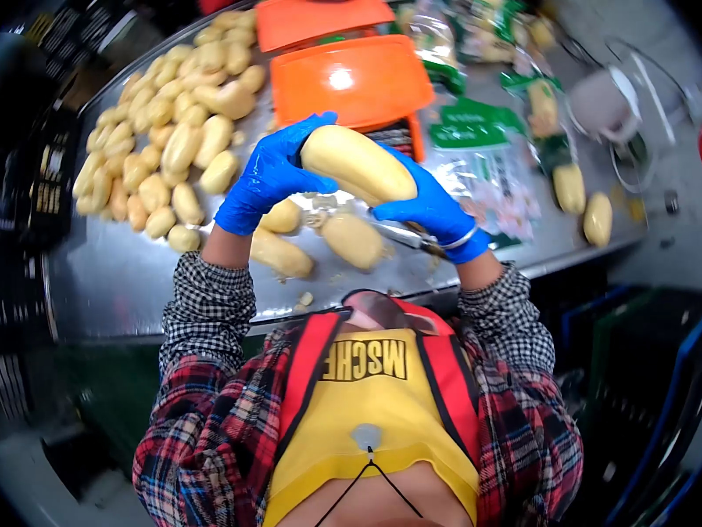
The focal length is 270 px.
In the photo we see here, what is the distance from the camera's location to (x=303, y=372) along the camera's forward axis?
196 millimetres

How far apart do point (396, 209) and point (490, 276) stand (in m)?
0.15

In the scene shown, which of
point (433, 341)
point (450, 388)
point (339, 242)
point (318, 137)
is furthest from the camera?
point (339, 242)

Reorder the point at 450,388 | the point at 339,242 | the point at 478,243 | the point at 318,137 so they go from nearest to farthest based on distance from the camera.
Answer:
1. the point at 450,388
2. the point at 318,137
3. the point at 478,243
4. the point at 339,242

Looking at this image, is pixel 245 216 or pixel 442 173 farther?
pixel 442 173

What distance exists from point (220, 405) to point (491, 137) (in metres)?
0.69

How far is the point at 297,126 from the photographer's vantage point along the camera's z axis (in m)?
0.27

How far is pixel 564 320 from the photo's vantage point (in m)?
0.66

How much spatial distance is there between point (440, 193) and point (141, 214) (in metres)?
0.71

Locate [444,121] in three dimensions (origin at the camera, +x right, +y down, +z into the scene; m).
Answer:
(0.213, -0.320, 0.525)

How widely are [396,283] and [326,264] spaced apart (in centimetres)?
14.8

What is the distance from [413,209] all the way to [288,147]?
15.6 cm

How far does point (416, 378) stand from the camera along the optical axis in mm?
210

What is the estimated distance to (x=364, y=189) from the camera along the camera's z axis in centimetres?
29.1

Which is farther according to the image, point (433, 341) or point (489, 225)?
point (489, 225)

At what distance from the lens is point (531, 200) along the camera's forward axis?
1.687ft

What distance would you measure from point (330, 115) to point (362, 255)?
0.27 metres

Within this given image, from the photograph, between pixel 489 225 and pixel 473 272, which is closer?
pixel 473 272

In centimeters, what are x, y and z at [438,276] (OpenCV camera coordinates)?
(18.2, 2.7, 54.2)

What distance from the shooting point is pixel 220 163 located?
1.734 ft

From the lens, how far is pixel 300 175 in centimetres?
27.8

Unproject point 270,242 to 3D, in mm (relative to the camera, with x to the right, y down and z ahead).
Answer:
(-156, -40, 508)

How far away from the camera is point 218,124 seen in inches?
20.85
